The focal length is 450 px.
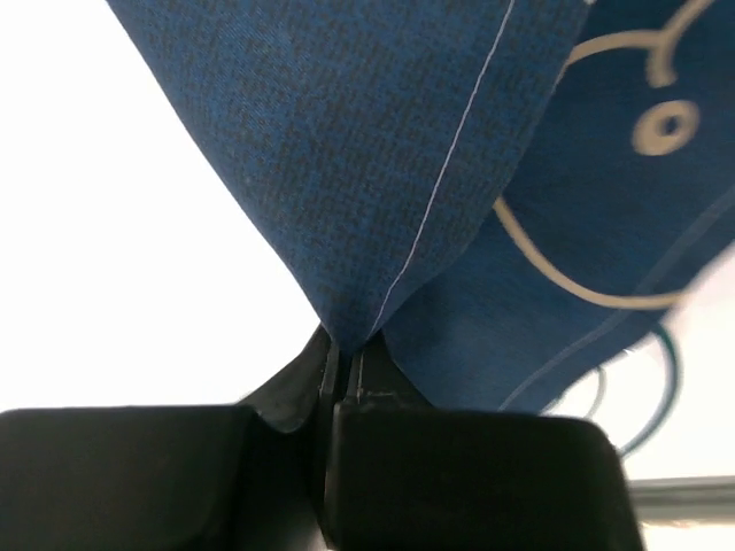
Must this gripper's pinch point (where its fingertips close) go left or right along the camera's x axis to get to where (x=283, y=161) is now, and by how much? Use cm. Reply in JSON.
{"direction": "left", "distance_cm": 2.0}

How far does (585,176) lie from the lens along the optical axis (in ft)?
0.563

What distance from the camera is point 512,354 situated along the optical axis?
7.92 inches

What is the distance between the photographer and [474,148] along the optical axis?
0.135m

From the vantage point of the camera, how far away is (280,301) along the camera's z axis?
229mm

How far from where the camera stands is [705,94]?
154mm

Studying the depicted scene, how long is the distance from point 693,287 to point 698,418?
0.105 m

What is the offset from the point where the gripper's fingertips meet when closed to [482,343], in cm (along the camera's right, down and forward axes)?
(5.7, 1.1, 4.9)

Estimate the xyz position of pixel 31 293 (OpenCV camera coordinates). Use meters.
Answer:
(-0.180, 0.007, 0.239)

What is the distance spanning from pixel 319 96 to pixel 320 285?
2.21 inches

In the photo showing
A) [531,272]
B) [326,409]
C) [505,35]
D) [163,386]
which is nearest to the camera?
[326,409]

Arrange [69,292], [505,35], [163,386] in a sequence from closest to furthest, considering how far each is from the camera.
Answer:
1. [505,35]
2. [69,292]
3. [163,386]

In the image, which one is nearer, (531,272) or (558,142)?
(558,142)

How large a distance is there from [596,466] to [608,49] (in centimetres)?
16.2

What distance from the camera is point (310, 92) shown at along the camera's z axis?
0.134m

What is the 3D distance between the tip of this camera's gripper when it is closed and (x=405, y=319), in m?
0.043

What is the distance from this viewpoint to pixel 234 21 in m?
0.136

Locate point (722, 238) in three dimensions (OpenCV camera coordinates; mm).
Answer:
(142, -17, 178)

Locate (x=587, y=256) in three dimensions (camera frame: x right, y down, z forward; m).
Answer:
(0.090, -0.009, 0.183)

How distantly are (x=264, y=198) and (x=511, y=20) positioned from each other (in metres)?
0.088

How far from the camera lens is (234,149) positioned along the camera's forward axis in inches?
5.52

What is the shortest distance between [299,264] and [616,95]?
4.96 inches

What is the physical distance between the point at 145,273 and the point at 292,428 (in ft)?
0.632

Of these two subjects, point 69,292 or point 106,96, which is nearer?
point 106,96

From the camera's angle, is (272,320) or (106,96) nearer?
(106,96)

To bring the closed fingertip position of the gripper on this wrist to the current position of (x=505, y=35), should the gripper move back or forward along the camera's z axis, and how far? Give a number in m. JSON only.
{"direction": "back", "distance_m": 0.023}

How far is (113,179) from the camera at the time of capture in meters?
0.194
